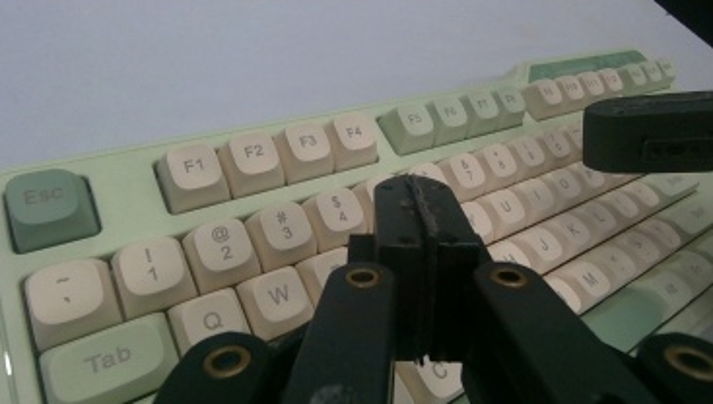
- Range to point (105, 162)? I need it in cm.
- It's roughly 12.8 cm from the lens.
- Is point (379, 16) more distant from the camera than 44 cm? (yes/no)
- No
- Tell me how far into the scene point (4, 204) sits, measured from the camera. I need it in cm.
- Approximately 11.4 cm.
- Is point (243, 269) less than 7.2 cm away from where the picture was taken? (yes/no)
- No
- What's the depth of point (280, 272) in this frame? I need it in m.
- 0.121 m.
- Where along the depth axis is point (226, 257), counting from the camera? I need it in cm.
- Approximately 11.7 cm.
